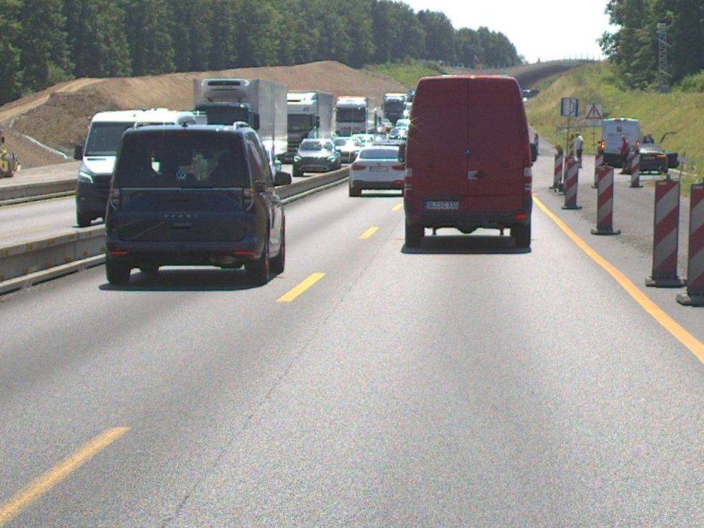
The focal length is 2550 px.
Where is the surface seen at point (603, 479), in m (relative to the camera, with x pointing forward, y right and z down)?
(12.04, 1.18, 1.01)

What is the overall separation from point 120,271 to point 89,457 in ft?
50.1

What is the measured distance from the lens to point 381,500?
11318mm

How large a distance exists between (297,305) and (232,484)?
1338 centimetres

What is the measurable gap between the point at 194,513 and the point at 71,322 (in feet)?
39.0

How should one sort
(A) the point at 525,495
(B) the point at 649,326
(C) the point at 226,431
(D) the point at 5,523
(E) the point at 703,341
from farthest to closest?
(B) the point at 649,326 → (E) the point at 703,341 → (C) the point at 226,431 → (A) the point at 525,495 → (D) the point at 5,523

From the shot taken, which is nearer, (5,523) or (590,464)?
(5,523)

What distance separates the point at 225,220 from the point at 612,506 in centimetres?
1663

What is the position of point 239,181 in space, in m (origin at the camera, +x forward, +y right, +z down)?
(27.76, -1.22, -0.89)

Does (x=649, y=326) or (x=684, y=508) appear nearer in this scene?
(x=684, y=508)

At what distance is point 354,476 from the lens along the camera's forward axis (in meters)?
12.3

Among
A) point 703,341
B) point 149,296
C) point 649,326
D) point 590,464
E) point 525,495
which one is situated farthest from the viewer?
point 149,296

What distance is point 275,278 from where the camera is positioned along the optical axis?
1102 inches

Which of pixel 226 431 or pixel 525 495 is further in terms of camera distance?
pixel 226 431

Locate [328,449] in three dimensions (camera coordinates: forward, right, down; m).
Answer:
(13.23, -0.12, 0.95)

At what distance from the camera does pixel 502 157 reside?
3771 centimetres

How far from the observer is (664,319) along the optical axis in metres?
23.3

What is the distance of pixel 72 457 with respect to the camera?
13054 mm

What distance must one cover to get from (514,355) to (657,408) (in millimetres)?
4097

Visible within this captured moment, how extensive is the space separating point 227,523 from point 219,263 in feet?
56.5

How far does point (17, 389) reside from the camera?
16.5 metres

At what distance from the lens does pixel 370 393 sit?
53.2 ft

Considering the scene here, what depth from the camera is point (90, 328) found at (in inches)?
857
